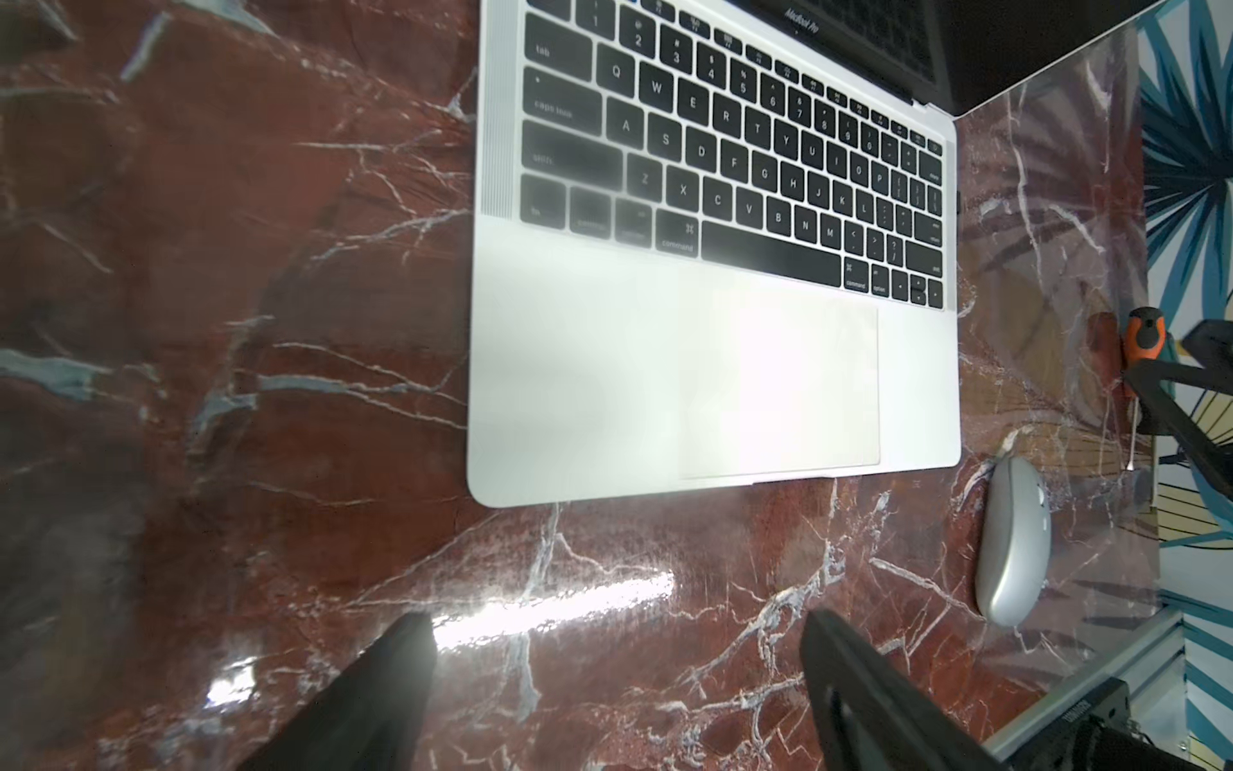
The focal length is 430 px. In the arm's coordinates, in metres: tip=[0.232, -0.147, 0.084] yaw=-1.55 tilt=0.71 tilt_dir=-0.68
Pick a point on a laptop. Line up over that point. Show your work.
Laptop: pixel (717, 309)
Where the gripper would land: (521, 540)
Error right in the image ≈ 0.084 m
Error up in the image ≈ 0.086 m
Image right, in the arm's axes = (cos(yaw), sin(yaw)) = (cos(-1.55), sin(-1.55)) = (0.021, -1.000)
Image up, in the arm's axes = (-sin(yaw), cos(yaw)) = (1.000, 0.021)
Move = error right * image right + error up * image up = 0.084 * (0.021, -1.000) + 0.086 * (1.000, 0.021) = (0.088, -0.082) m
New position = tip + move = (0.232, -0.147) + (0.088, -0.082) = (0.320, -0.229) m
Distance to move = sqrt(0.088^2 + (-0.082)^2) = 0.120 m
Lined up before the move (within 0.02 m)? 0.120 >= 0.02, so no
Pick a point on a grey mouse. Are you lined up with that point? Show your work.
Grey mouse: pixel (1012, 563)
Where the gripper would land: (521, 540)
Error right in the image ≈ 0.333 m
Error up in the image ≈ -0.054 m
Image right, in the arm's axes = (cos(yaw), sin(yaw)) = (cos(-1.55), sin(-1.55)) = (0.021, -1.000)
Image up, in the arm's axes = (-sin(yaw), cos(yaw)) = (1.000, 0.021)
Move = error right * image right + error up * image up = 0.333 * (0.021, -1.000) + (-0.054) * (1.000, 0.021) = (-0.047, -0.334) m
New position = tip + move = (0.232, -0.147) + (-0.047, -0.334) = (0.185, -0.481) m
Distance to move = sqrt((-0.047)^2 + (-0.334)^2) = 0.337 m
Lined up (within 0.02 m)? 0.337 >= 0.02, so no
